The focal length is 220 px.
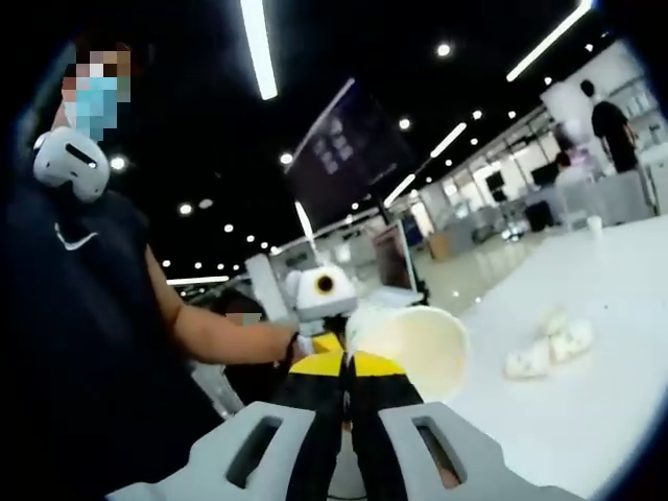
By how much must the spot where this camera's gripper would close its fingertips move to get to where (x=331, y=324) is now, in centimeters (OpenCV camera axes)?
(-3.0, 3.4, 14.1)

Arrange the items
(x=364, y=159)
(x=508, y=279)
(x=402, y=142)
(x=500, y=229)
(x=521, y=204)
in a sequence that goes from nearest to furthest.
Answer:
(x=402, y=142) → (x=364, y=159) → (x=508, y=279) → (x=521, y=204) → (x=500, y=229)

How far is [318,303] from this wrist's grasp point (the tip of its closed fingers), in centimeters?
14.4

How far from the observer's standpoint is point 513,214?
3823 mm

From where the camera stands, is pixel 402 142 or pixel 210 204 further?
pixel 210 204

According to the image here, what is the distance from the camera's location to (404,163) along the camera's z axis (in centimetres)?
55.8

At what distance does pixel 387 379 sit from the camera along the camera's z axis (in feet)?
0.268

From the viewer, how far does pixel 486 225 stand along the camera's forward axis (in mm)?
4326

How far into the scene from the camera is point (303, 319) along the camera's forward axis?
260 mm

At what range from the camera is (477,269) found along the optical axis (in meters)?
3.464

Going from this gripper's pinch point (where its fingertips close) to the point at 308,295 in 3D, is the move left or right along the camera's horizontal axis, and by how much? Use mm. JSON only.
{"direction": "left", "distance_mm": 57}

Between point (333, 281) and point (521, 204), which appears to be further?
point (521, 204)

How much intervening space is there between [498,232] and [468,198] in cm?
111.8

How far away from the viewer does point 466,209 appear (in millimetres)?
4733

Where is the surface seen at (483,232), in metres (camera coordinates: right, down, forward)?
(3.165, -0.473, 4.371)

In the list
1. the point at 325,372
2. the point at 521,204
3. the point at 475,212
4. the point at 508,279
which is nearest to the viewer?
the point at 325,372

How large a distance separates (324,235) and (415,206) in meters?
2.651

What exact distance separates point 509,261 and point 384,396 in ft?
12.829

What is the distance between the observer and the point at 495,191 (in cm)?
380.0

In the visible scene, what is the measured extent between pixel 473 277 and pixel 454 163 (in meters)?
3.273

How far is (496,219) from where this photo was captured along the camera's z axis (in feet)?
13.613

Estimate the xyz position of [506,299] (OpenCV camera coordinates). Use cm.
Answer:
(55.0, 15.8, 60.0)

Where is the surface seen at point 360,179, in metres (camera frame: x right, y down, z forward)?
(0.047, -0.238, 0.685)

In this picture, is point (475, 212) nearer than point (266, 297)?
Yes

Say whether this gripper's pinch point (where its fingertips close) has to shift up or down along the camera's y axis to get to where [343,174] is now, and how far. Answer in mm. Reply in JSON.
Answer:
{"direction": "up", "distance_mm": 325}

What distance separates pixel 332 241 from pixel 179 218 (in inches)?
159.60

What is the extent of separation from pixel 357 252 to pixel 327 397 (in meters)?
6.008
